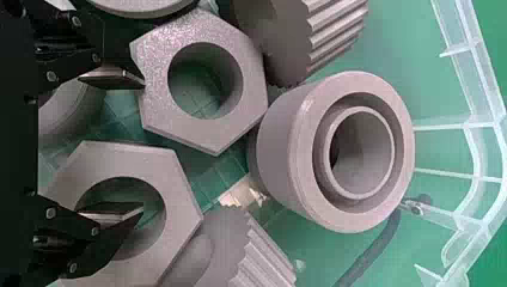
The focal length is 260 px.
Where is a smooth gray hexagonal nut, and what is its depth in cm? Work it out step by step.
Position in the image: (196, 38)
Endpoints: (142, 91), (263, 73)
Apparent span = √((263 - 142)² + (91 - 73)²) = 122 px
True span ≈ 8.1 cm
Distance = focal length · true span / apparent span = 260 · 8.1 / 122 = 17.3 cm
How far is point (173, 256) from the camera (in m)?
0.168
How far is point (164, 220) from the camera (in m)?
0.171
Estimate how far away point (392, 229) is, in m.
0.181
